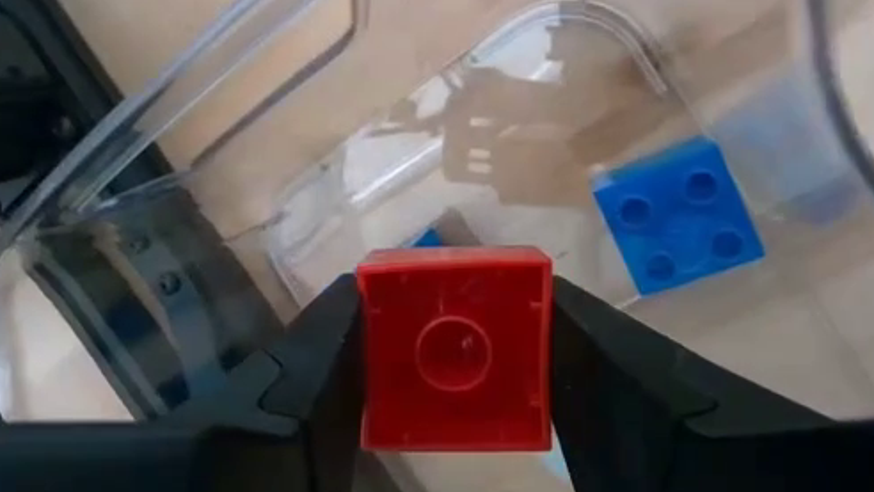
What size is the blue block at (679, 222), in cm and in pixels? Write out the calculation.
True span ≈ 3.3 cm
Edges: (650, 156), (703, 276)
Apparent span = √((703 − 650)² + (276 − 156)²) = 131 px
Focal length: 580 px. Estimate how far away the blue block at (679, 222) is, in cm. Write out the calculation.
Distance from the camera = focal length × true span ÷ apparent span = 580 × 3.3 ÷ 131 = 14.6 cm
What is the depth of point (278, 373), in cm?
6.7
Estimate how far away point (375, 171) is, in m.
0.195
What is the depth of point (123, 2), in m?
0.214
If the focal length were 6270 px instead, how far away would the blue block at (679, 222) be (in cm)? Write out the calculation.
Distance from the camera = focal length × true span ÷ apparent span = 6270 × 3.3 ÷ 131 = 157.9 cm
